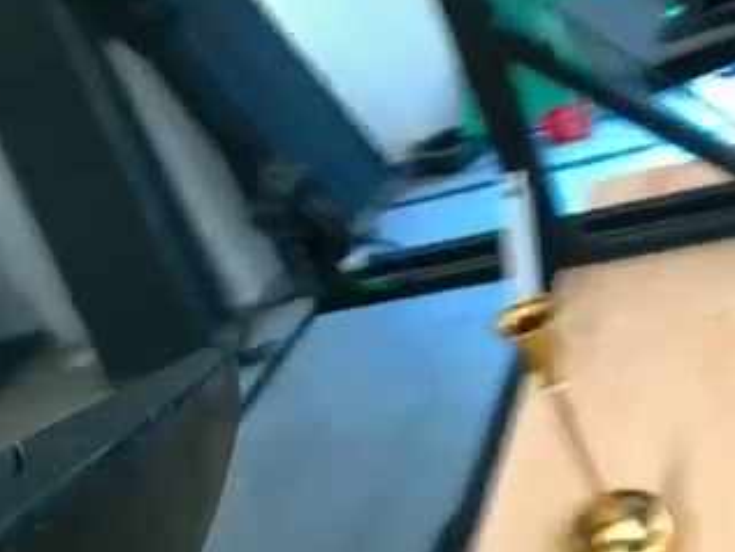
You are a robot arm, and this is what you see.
depth to the surface at [8, 154]:
8.4 feet
3D distance between the surface at [699, 495] and the surface at [96, 233]:
8.2 feet
camera-nearest of the surface at [63, 168] and the surface at [699, 495]:
the surface at [699, 495]
the surface at [239, 12] observed depth:
9.8 feet
